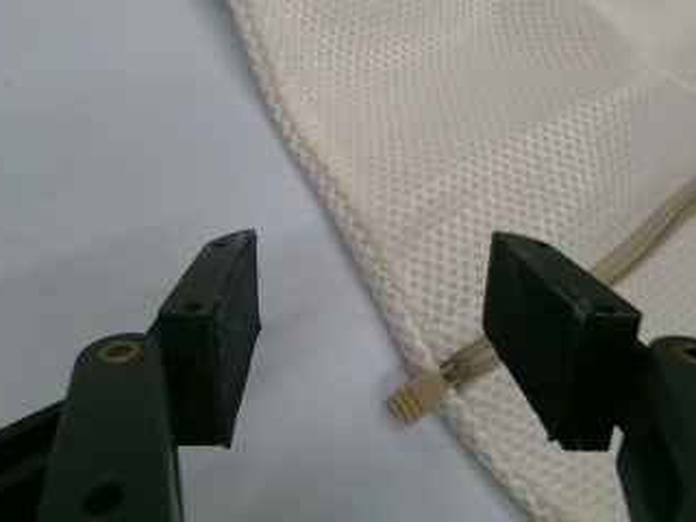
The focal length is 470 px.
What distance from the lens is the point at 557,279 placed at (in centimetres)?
8.4

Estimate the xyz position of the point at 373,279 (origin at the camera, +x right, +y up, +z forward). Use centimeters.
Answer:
(0.9, -0.7, 17.1)

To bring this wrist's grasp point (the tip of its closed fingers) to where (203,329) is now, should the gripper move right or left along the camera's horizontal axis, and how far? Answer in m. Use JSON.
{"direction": "left", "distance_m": 0.027}

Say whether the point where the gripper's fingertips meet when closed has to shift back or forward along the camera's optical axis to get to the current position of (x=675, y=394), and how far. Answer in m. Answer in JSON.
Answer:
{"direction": "back", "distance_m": 0.049}

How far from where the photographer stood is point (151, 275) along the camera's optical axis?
145 mm

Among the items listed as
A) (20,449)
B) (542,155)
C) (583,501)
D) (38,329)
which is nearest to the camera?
(20,449)

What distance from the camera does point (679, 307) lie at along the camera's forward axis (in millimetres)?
217

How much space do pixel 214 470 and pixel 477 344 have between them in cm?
9.9

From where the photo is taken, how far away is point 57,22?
16.7cm

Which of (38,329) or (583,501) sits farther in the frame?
(583,501)

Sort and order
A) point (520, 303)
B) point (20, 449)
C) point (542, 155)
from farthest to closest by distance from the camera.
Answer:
point (542, 155) → point (520, 303) → point (20, 449)

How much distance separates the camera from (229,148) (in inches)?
6.71

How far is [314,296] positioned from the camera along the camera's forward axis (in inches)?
6.38

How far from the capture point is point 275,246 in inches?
6.48

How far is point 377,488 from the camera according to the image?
0.15m

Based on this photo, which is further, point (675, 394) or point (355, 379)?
point (355, 379)

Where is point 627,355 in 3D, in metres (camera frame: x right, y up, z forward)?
(0.044, -0.015, 0.075)

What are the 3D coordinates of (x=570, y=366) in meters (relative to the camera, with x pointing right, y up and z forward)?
(0.036, -0.017, 0.077)

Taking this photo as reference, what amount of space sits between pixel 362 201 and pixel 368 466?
0.305 feet

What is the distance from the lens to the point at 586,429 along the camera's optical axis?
3.14 inches

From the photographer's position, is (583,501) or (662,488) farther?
(583,501)

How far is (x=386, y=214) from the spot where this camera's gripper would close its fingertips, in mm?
74

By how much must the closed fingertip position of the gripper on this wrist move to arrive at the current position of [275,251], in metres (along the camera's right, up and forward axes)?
(-0.030, 0.005, 0.052)

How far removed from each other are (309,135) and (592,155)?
13.6 cm

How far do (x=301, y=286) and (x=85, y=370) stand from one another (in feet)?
0.33

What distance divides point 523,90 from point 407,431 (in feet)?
0.56

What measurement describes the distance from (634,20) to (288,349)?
289 mm
